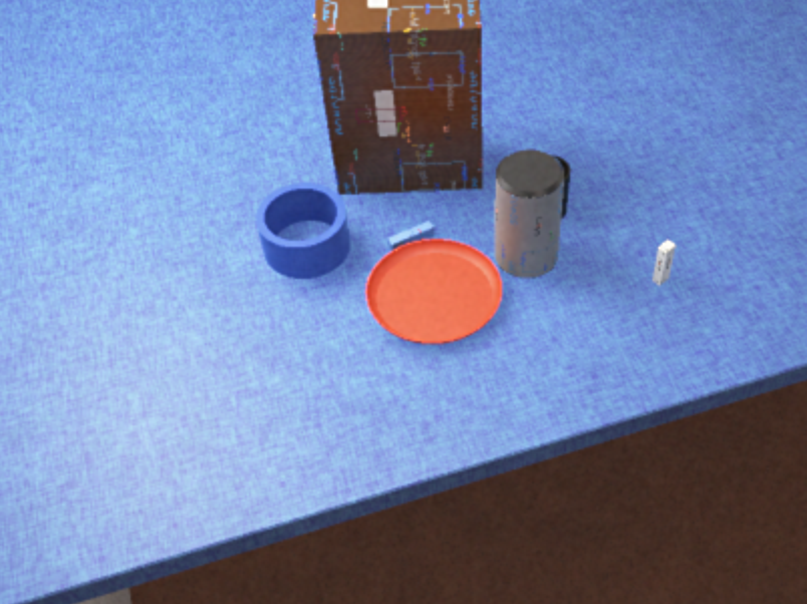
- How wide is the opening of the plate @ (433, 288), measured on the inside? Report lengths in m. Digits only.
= 0.14
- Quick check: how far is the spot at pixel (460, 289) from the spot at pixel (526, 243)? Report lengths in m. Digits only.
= 0.09
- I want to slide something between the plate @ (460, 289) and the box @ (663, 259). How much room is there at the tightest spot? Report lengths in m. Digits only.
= 0.16
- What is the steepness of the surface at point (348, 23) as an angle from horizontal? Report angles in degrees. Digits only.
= 2
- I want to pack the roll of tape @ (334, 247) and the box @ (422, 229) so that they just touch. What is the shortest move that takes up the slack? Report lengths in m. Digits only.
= 0.04
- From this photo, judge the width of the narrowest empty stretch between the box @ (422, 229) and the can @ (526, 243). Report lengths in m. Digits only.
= 0.07
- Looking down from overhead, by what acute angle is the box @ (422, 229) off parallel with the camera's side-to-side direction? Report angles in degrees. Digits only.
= 28
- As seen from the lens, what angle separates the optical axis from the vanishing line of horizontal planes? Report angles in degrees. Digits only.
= 49
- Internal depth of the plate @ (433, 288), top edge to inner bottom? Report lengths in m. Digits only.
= 0.01
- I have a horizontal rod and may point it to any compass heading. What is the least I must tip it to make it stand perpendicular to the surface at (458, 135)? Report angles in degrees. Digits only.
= 0
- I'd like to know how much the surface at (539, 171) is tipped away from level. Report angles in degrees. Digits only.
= 0
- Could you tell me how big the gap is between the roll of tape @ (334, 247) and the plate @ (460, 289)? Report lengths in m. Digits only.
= 0.04
